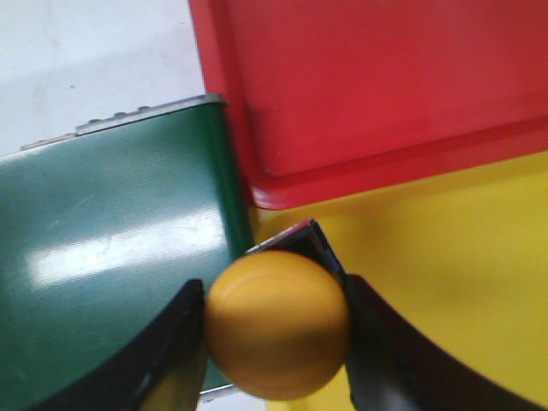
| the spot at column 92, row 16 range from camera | 305 millimetres |
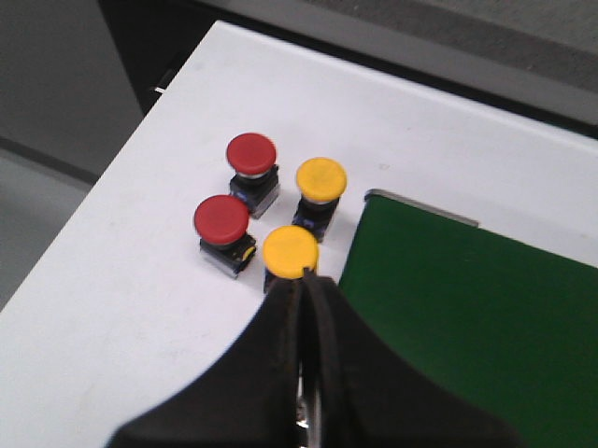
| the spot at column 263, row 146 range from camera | 344 millimetres |
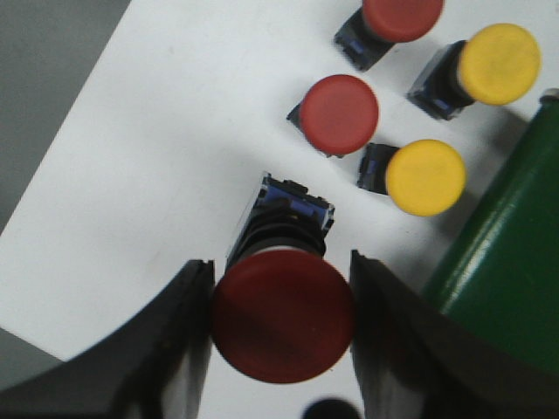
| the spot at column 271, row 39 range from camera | 272 millimetres |
